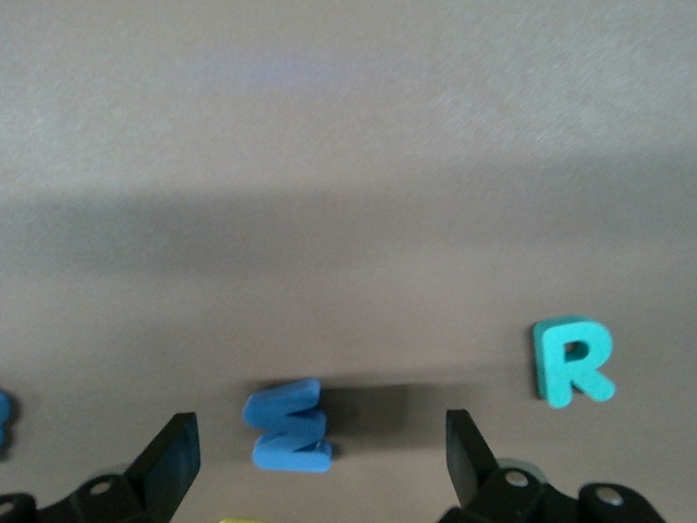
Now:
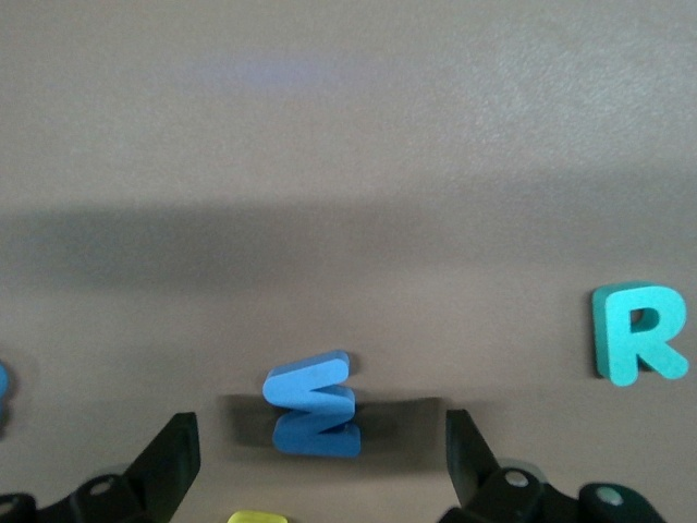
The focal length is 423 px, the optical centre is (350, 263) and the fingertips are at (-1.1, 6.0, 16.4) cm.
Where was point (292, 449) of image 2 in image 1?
[270, 466]
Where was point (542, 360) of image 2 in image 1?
[490, 384]
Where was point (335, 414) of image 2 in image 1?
[309, 434]
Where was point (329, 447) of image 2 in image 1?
[302, 464]
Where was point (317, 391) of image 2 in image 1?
[292, 415]
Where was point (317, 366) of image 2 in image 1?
[292, 393]
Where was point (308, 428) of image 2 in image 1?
[285, 447]
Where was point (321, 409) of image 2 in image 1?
[297, 430]
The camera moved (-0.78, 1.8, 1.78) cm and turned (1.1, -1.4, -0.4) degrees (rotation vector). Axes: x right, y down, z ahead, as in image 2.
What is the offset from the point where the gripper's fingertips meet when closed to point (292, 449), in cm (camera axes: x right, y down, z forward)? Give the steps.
Same point in image 1: (270, 466)
Lens distortion: small
Without the rotation = (270, 466) rotated by (-1.1, 1.4, 0.4) degrees = (279, 475)
Shift in y = 475 - 449 = 26 px
Pixels from centre = 475 - 263 = 212 px
Depth = (focal length * move down - pixels from centre * move ahead) / shift = (423 * 1.8 - 212 * 1.78) / 26 = (761.4 - 377.36) / 26 = 384.04 / 26 = 14.8 cm
Right of the camera = (x - centre x) * depth / focal length = (292 - 350) * 14.8 / 423 = -2.0 cm
Down from the camera = (y - centre y) * depth / focal length = (449 - 263) * 14.8 / 423 = 6.5 cm
From the fingertips = (right, down, depth) - fingertips = (-2.0, 6.5, 14.8) - (-1.1, 6.0, 16.4) = (-0.9, 0.5, -1.6) cm
Between the fingers? yes
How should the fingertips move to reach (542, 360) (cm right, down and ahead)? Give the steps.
Same point in image 1: (490, 384)
Lens distortion: small
Without the rotation = (490, 384) rotated by (-1.1, 1.4, 0.4) degrees = (502, 395)
Shift in x = 502 - 542 = -40 px
Pixels from centre = 502 - 350 = 152 px
Depth = (focal length * move right - pixels from centre * move ahead) / shift = (423 * (-0.78) - 152 * 1.78) / (-40) = (-329.94 - 270.56) / (-40) = -600.5 / (-40) = 15.0 cm
Right of the camera = (x - centre x) * depth / focal length = (542 - 350) * 15.0 / 423 = 6.8 cm
Down from the camera = (y - centre y) * depth / focal length = (360 - 263) * 15.0 / 423 = 3.4 cm
From the fingertips = (right, down, depth) - fingertips = (6.8, 3.4, 15.0) - (-1.1, 6.0, 16.4) = (7.9, -2.6, -1.4) cm
Between the fingers? no
